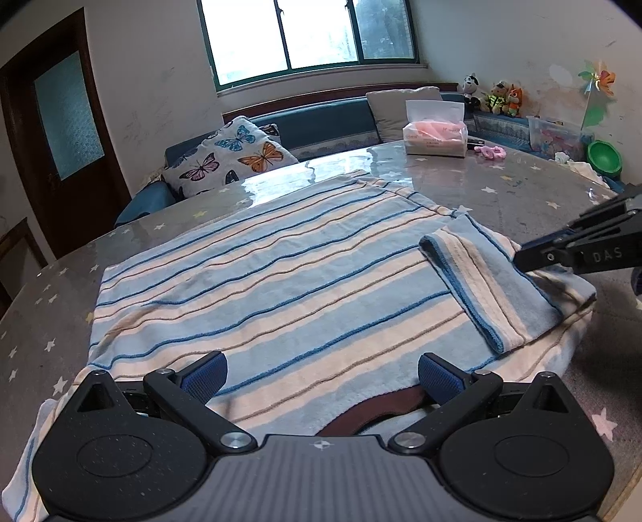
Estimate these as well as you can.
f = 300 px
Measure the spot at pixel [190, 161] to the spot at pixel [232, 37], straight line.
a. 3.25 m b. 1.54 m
b

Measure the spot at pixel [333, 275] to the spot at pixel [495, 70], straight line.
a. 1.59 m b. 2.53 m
b

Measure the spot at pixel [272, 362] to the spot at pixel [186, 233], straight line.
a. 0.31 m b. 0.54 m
a

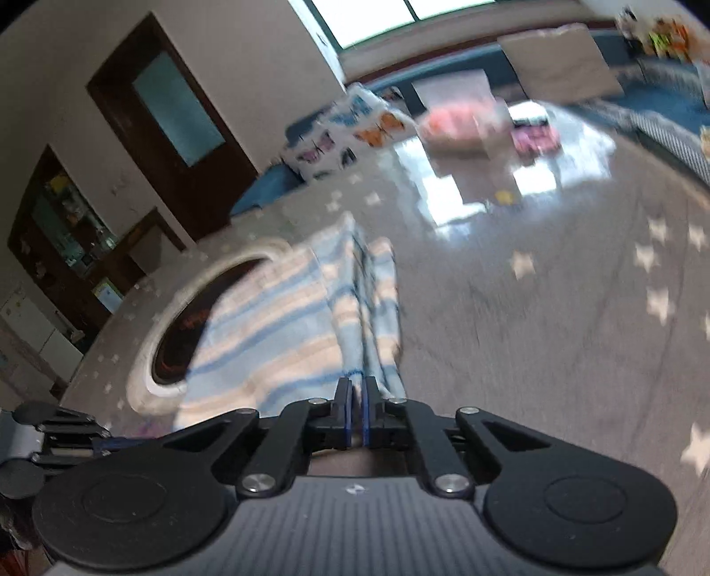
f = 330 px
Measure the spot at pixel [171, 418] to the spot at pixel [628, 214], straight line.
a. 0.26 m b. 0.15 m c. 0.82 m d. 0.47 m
d

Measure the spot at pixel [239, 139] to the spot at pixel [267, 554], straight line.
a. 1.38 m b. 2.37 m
b

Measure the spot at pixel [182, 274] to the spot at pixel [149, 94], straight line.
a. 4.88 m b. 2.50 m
b

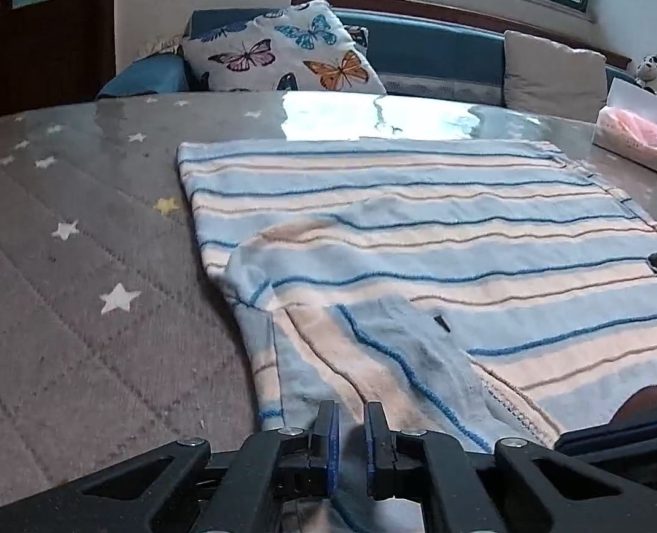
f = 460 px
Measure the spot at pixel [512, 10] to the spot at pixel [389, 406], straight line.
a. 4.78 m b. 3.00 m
b

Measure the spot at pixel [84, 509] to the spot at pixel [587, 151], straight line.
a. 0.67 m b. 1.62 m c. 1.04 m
a

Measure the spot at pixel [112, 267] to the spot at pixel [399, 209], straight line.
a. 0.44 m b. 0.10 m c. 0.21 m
c

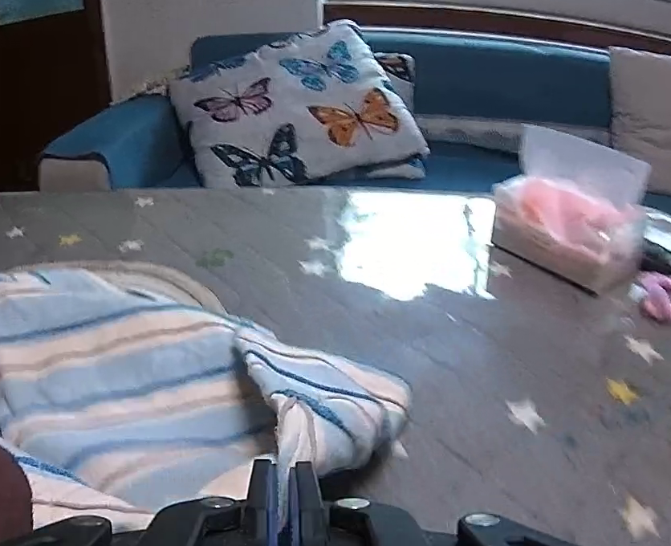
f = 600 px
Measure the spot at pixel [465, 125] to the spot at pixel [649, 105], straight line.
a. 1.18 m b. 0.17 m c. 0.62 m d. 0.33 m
c

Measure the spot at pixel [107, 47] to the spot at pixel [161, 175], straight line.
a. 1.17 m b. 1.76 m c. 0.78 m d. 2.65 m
c

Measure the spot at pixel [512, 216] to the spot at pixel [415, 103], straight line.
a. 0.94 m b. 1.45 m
b

